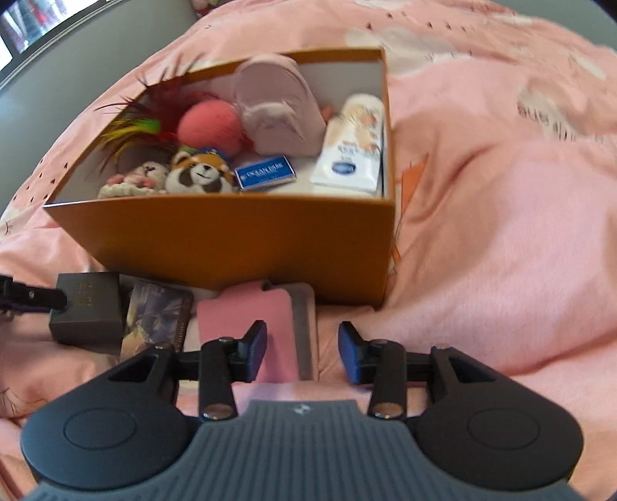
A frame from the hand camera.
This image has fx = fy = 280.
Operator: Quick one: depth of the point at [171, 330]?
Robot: 8.5 inches
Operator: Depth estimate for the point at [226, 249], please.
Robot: 6.5 inches
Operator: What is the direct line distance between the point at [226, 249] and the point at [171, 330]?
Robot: 4.3 inches
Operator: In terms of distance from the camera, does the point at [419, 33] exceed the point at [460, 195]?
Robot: yes
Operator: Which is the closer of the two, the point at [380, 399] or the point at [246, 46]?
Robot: the point at [380, 399]
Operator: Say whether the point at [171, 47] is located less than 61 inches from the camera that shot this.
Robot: yes
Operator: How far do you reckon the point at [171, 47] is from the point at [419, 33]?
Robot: 30.3 inches
